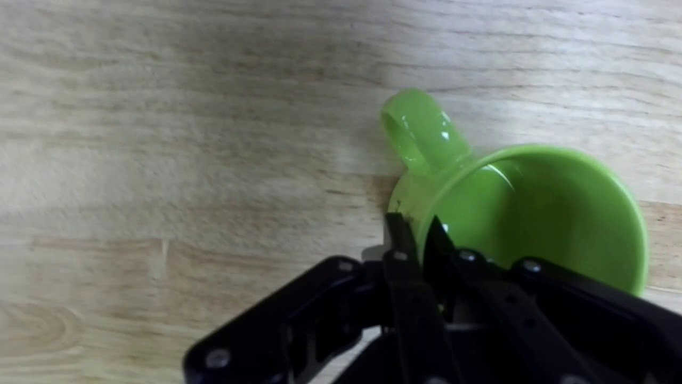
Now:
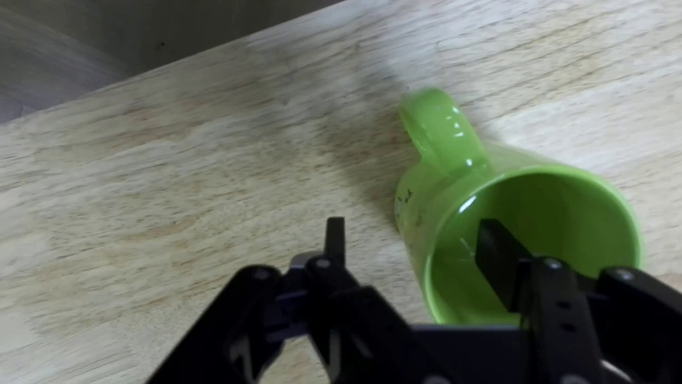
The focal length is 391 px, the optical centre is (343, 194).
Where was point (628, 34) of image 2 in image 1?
[564, 66]
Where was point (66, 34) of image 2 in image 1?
out of view
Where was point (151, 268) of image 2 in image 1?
[28, 98]
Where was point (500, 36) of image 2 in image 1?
[451, 16]
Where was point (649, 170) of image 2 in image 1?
hidden
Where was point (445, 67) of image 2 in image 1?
[393, 23]
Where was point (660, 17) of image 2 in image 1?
[597, 63]
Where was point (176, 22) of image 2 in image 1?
out of view
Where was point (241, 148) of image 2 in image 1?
[173, 16]
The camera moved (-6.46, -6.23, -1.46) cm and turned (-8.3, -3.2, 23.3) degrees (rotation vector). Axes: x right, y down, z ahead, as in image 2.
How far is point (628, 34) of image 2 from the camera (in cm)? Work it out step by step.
Match in image 1: (564, 66)
Lens distortion: small
Without the rotation = (564, 66) rotated by (8.3, 3.2, -23.3) degrees = (523, -97)
Shift in y = -97 − 34 = -131 px
Pixels from centre = -97 − 194 = -291 px
Depth = (focal length × move down − pixels from centre × move ahead) / shift = (391 × (-6.23) − (-291) × (-1.46)) / (-131) = (-2435.93 − 424.86) / (-131) = -2860.79 / (-131) = 21.8 cm
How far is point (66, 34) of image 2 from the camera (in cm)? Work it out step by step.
Match in image 1: out of view, so can't triangulate
Estimated depth ≈ 85.8 cm
